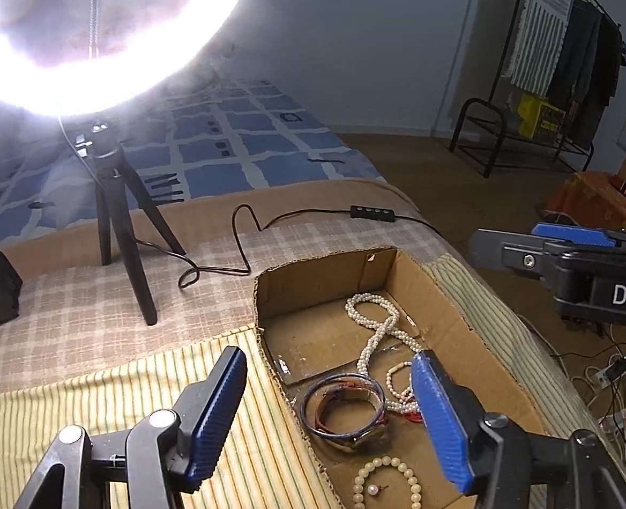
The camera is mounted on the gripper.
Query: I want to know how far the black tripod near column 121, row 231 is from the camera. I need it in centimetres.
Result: The distance from the camera to the black tripod near column 121, row 231 is 28.2 centimetres.
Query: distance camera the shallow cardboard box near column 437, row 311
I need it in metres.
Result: Relative to the camera, the shallow cardboard box near column 437, row 311 sits at a depth of 0.306 metres.
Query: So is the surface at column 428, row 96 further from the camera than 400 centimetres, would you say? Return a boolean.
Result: false
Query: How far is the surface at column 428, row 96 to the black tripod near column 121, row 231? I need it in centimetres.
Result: Straight-line distance, the surface at column 428, row 96 to the black tripod near column 121, row 231: 197.9 centimetres.
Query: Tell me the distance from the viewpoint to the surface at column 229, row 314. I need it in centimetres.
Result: The surface at column 229, row 314 is at a depth of 33.4 centimetres.
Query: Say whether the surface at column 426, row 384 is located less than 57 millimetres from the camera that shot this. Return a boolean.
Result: false
